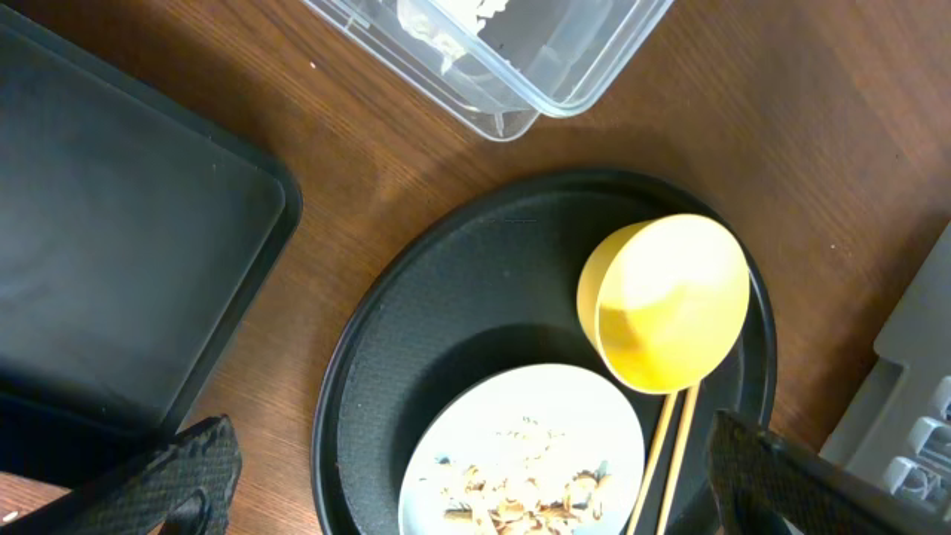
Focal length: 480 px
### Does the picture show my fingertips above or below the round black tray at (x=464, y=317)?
below

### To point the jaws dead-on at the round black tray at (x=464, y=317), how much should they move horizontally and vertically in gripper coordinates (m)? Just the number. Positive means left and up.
[0.008, -0.097]

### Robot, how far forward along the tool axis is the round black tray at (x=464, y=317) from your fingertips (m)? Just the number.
0.203

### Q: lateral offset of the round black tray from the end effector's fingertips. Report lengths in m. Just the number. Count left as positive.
0.008

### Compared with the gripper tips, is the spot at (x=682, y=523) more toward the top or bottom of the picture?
bottom

